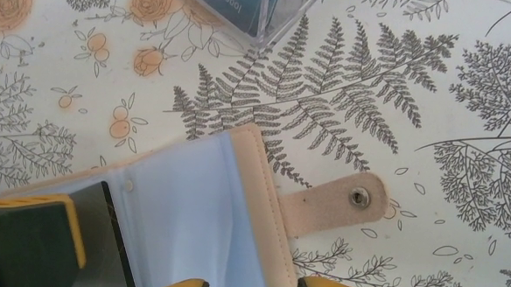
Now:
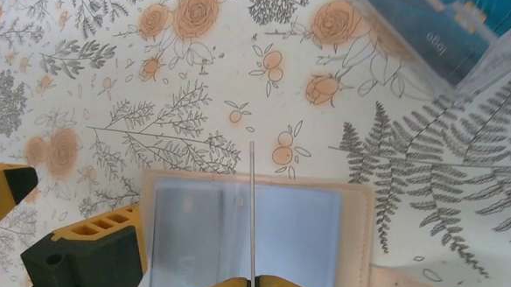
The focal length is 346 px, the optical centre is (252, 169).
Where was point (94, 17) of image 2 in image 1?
out of view
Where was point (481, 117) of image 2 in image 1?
[281, 62]
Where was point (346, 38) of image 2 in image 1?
[163, 14]
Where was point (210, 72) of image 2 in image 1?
[30, 62]
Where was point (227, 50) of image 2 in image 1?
[47, 38]
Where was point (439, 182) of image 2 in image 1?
[261, 120]
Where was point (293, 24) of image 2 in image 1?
[113, 8]
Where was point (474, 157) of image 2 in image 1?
[283, 94]
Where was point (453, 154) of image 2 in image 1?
[267, 95]
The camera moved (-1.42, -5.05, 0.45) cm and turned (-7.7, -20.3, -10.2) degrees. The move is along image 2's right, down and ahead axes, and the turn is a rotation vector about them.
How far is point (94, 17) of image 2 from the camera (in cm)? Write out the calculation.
In image 1: out of view, so can't triangulate
Depth ≈ 30.4 cm
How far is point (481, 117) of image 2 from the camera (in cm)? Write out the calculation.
In image 1: (281, 62)
Lens distortion: small
With the camera's turn undone = (281, 62) rotated by (7.7, 20.3, 10.2) degrees = (447, 13)
Disparity in y = 13 - 117 = -104 px
Pixels from centre = 13 - 169 = -156 px
Depth = (focal length * move down - pixels from centre * move ahead) / disparity = (346 * (-5.05) - (-156) * 0.45) / (-104) = (-1747.3 - (-70.2)) / (-104) = -1677.1 / (-104) = 16.1 cm
